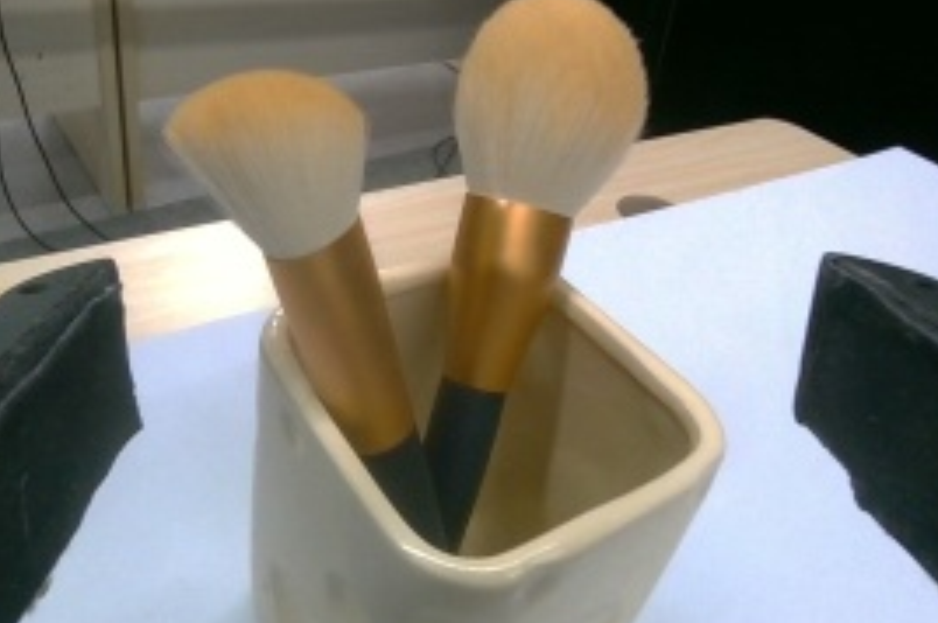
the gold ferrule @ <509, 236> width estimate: 23 millimetres
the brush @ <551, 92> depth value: 167 millimetres
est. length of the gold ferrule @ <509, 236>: 44 millimetres
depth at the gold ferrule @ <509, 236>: 177 millimetres
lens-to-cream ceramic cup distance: 189 millimetres
